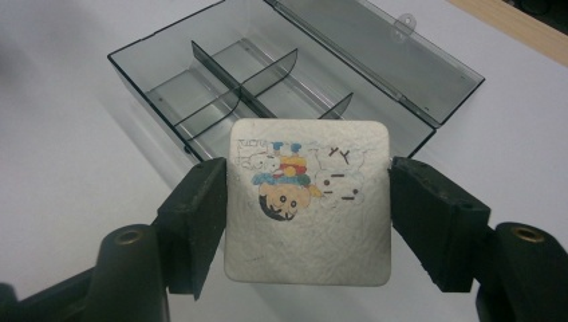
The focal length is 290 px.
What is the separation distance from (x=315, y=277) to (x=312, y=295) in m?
0.10

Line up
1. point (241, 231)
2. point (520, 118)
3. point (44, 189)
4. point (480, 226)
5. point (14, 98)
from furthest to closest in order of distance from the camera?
1. point (520, 118)
2. point (14, 98)
3. point (44, 189)
4. point (241, 231)
5. point (480, 226)

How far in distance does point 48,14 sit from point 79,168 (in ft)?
0.57

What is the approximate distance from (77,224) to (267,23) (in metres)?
0.23

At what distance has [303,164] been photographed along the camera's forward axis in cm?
9.7

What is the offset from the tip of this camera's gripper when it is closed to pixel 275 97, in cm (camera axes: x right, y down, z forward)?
(-1.6, -5.9, 12.9)

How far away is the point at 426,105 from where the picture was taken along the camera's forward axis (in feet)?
0.82

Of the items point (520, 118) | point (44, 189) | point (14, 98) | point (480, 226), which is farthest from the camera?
point (520, 118)

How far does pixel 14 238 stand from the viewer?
177 mm

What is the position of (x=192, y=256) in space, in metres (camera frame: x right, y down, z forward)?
(-0.021, 0.022, 0.067)

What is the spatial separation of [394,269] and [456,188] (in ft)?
0.42

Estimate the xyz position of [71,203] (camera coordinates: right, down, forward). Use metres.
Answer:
(-0.139, 0.028, 0.189)

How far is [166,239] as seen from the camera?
0.07 meters

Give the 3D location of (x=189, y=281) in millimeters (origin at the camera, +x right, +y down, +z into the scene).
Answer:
(-22, 28, 68)

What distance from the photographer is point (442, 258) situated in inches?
2.76

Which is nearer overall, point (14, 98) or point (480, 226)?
point (480, 226)

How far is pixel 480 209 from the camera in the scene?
0.07 metres

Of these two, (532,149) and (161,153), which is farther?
(532,149)

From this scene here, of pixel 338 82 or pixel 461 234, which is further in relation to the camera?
pixel 338 82

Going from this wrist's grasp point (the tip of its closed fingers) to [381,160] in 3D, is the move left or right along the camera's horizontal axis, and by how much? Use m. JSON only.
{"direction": "right", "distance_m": 0.023}

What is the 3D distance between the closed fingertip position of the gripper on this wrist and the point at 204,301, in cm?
10.9

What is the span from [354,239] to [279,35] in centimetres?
23.4

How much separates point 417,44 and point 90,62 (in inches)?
11.74

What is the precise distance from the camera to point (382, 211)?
0.09 metres

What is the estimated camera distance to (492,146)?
234mm

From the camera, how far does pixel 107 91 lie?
232 mm

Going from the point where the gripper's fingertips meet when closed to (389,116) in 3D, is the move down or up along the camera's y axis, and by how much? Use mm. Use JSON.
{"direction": "up", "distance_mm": 43}
